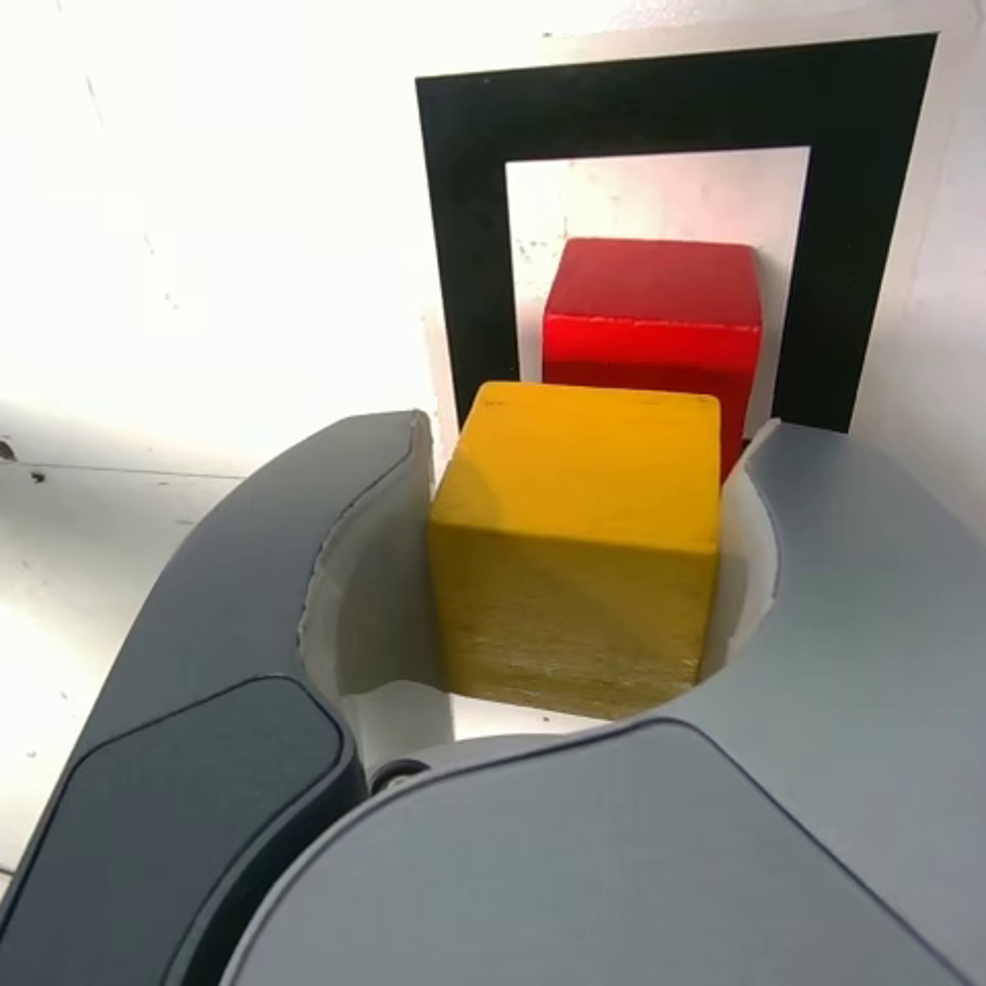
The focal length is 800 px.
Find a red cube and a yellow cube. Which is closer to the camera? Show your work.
Red cube: pixel (654, 329), depth ≈ 14.4 cm
Yellow cube: pixel (580, 545), depth ≈ 10.6 cm
Comparison: 10.6 < 14.4
Answer: yellow cube
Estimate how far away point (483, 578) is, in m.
0.11
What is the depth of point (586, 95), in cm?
16.2
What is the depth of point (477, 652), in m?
0.12
